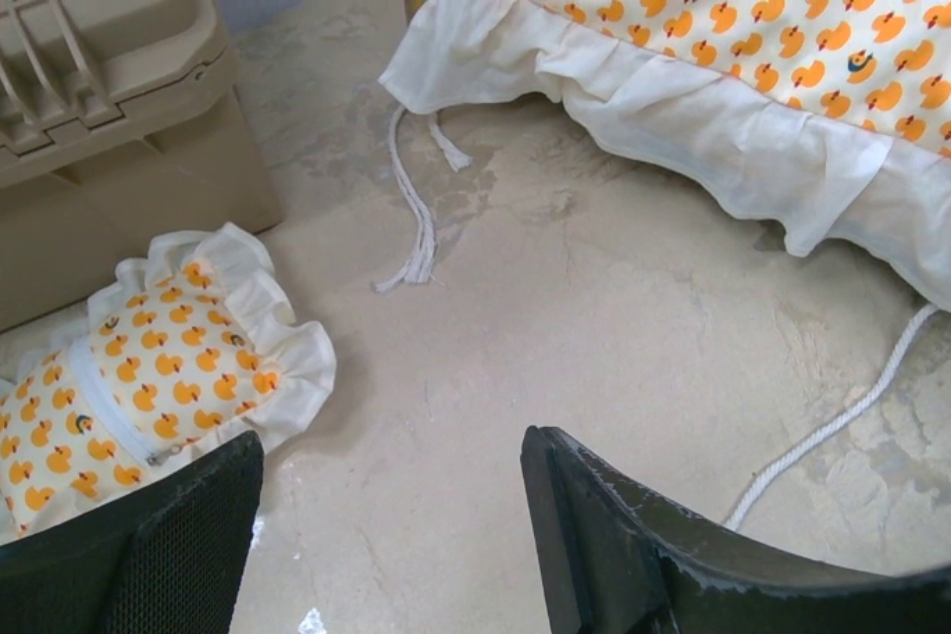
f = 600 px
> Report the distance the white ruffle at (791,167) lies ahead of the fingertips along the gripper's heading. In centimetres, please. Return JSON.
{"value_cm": 24}
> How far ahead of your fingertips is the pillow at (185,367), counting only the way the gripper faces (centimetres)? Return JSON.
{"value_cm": 15}
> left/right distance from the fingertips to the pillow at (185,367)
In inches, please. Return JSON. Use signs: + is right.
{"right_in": -6}
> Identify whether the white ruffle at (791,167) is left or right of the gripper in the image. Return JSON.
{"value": "right"}
